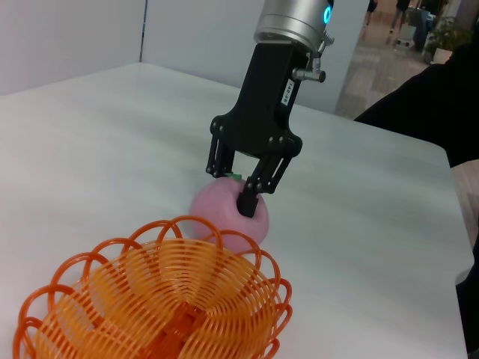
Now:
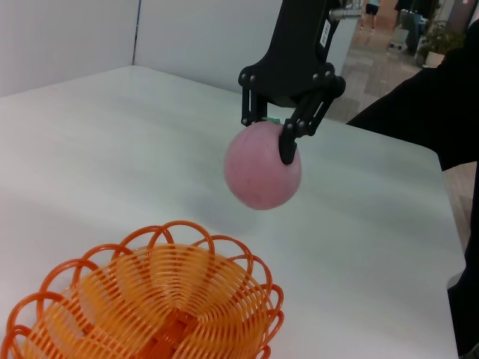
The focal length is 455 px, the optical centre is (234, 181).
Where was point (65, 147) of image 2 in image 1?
[72, 144]
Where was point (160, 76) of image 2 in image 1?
[166, 73]
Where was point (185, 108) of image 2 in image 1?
[192, 105]
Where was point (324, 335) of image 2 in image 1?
[330, 332]
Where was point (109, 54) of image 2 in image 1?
[115, 52]
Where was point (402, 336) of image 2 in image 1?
[409, 333]
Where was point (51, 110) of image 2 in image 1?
[57, 107]
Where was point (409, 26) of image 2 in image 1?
[417, 23]
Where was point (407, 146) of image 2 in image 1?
[414, 142]
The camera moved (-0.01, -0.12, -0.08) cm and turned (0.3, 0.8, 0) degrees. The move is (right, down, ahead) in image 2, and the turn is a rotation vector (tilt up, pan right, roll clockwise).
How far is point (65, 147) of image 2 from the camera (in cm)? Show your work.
In image 1: (72, 144)
Lens distortion: small
Corrected for the turn = (72, 144) rotated by (-0.3, -0.8, 0) degrees = (65, 146)
Shift in y = 146 - 147 = -1 px, too small to triangulate
Depth by eye ~ 52.3 cm
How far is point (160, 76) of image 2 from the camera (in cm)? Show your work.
In image 1: (166, 73)
Lens distortion: small
Corrected for the turn = (166, 73) rotated by (-0.3, -0.8, 0) degrees = (160, 75)
Shift in y = 75 - 76 = -1 px, too small to triangulate
Depth by eye ~ 86.6 cm
